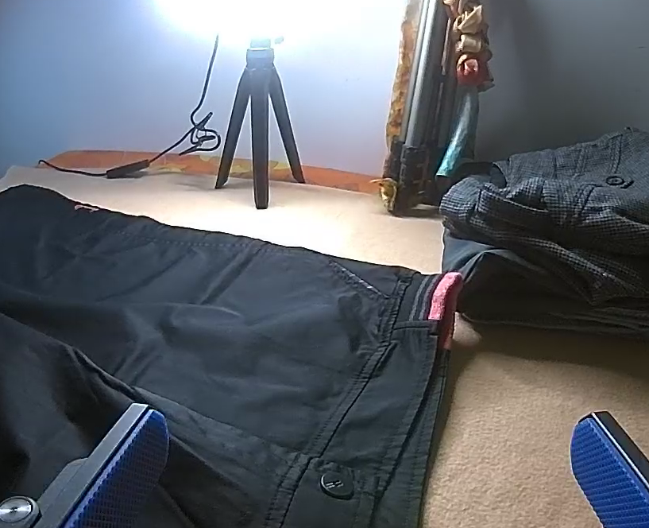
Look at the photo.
### depth from camera for the waistband at x=426, y=344
In inches, please. Roughly is fine. Don't use digits.
twelve inches

### How far are the small tripod at x=256, y=127 and the waistband at x=426, y=344 from each other? In inches, please. Roughly is fine. Don't use digits.
thirteen inches

### is the small tripod at x=256, y=127 further away than 9 inches from cam
(Y/N)
Y

### Which has the larger depth value, point x=288, y=326 or point x=21, y=483?
point x=288, y=326

### between point x=80, y=344 and point x=214, y=301 which is further from camera
point x=214, y=301

### Is the distance from the camera to point x=41, y=328 smaller than the distance from the camera to point x=422, y=384? (Y/N)
N

### Has point x=90, y=405 got more than 20 inches of space between it and the camera? (Y/N)
N

### Point x=21, y=483 is how far from point x=288, y=326? In inches, please. Roughly is fine. Don't use digits.
eight inches

